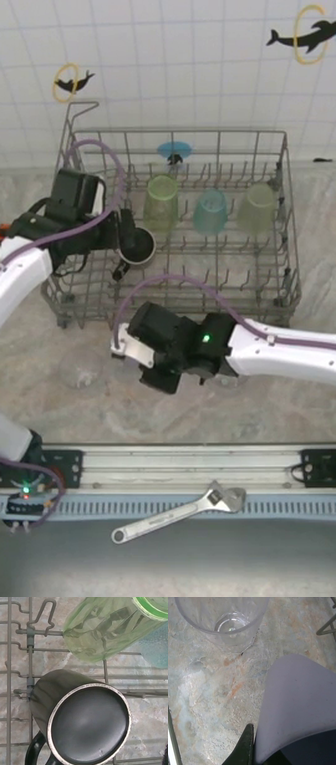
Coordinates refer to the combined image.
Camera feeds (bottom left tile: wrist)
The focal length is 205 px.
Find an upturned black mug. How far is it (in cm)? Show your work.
Location: (79, 722)
Edges: (38, 725), (129, 731)
Size in pixels = √((129 − 38)² + (731 − 725)²) = 91 px
Real size ≈ 8.5 cm
Depth = focal length × real size / size in pixels = 205 × 8.5 / 91 = 19.1 cm
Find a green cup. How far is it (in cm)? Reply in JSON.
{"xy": [121, 613], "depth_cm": 17.9}
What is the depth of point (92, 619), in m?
0.212
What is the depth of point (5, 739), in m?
0.280
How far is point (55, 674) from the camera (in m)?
0.230
